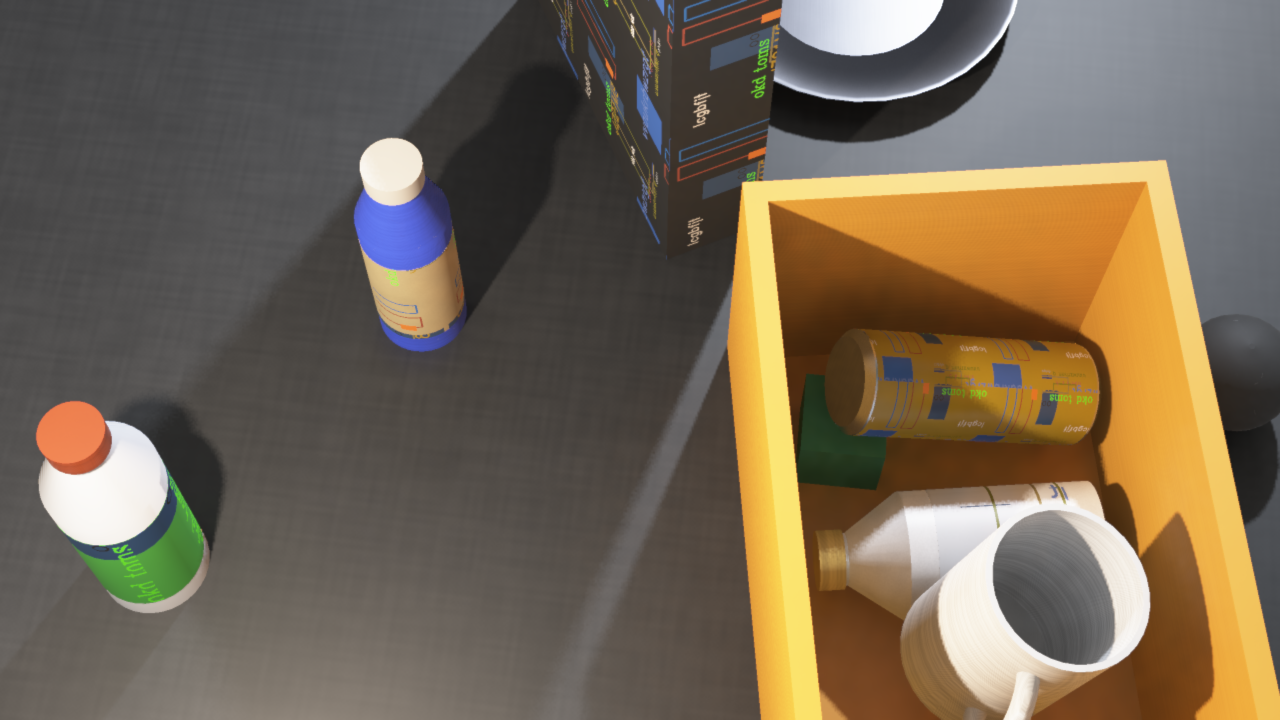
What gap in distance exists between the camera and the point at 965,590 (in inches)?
32.86

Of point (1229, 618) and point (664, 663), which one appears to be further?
point (664, 663)

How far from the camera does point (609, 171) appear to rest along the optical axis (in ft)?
3.61

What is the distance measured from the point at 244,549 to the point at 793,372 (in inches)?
12.05

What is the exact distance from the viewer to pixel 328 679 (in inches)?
38.11

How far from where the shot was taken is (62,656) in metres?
0.97

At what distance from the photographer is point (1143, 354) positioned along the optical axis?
92.0 centimetres

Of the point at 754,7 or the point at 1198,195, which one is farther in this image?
the point at 1198,195

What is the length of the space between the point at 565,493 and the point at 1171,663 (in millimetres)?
318

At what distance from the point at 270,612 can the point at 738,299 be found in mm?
288

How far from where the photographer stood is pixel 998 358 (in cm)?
95.7

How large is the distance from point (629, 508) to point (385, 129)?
0.902ft

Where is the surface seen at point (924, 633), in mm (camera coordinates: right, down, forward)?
(130, 125, 877)

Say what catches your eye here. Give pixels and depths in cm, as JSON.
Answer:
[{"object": "ball", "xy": [1244, 369], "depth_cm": 97.9}, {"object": "bottle", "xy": [120, 508], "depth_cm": 87.6}]

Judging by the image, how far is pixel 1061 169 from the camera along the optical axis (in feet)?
2.96

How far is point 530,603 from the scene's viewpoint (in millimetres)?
986

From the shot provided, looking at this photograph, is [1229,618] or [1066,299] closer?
[1229,618]

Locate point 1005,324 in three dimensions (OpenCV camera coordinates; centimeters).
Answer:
(19.5, -1.9, 102.5)
